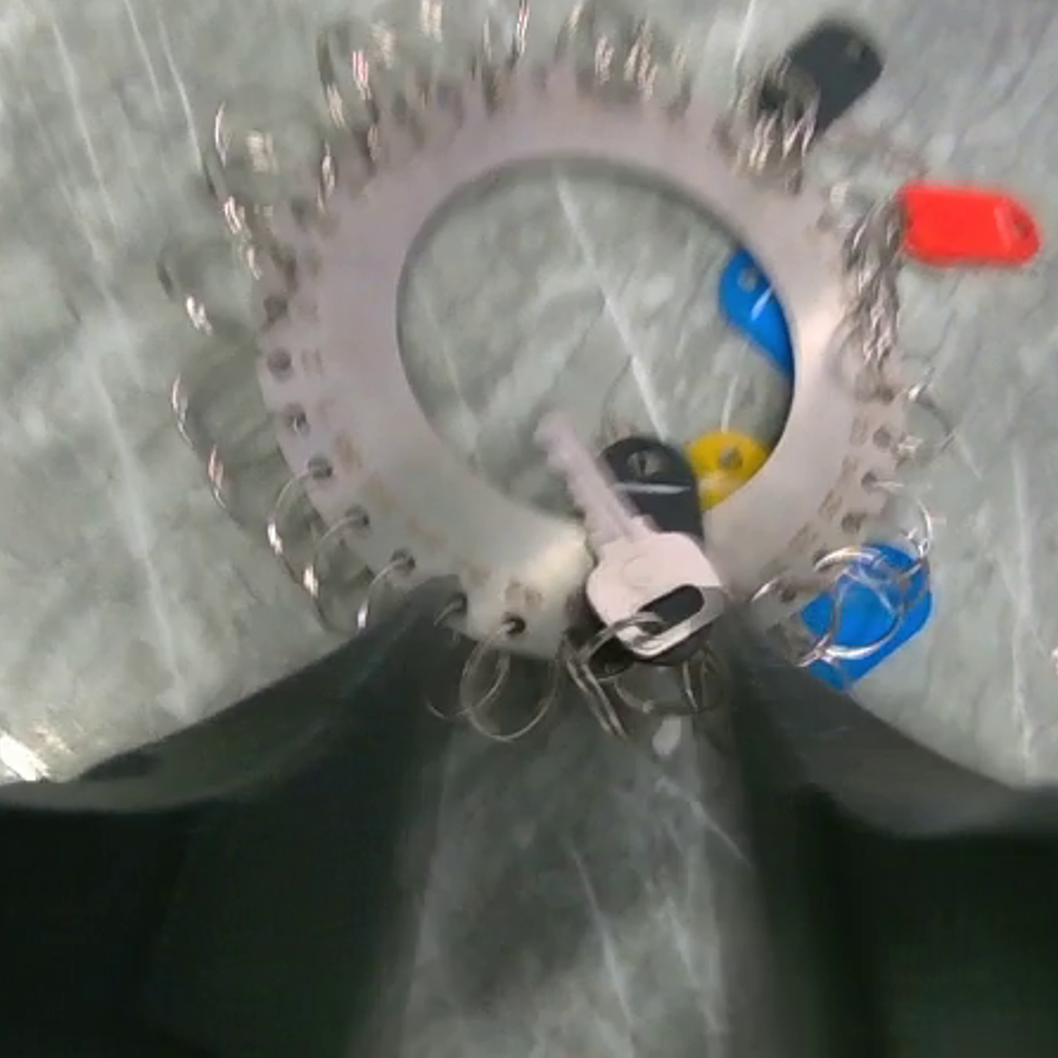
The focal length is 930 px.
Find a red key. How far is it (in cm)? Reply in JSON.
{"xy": [959, 226], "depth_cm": 24.6}
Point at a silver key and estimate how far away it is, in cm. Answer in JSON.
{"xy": [644, 561], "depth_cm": 17.3}
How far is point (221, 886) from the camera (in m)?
0.064
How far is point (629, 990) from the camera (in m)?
0.171
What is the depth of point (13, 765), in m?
0.149
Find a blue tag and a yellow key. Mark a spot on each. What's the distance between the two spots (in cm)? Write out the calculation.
Blue tag: at (748, 300), depth: about 21.9 cm
Yellow key: at (727, 459), depth: about 20.4 cm
Gap in the image plane: about 3.9 cm
Depth gap = 21.9 - 20.4 = 1.5 cm
Distance = sqrt(gap in the image plane^2 + depth gap^2) = sqrt(3.9^2 + 1.5^2) = 4.2 cm
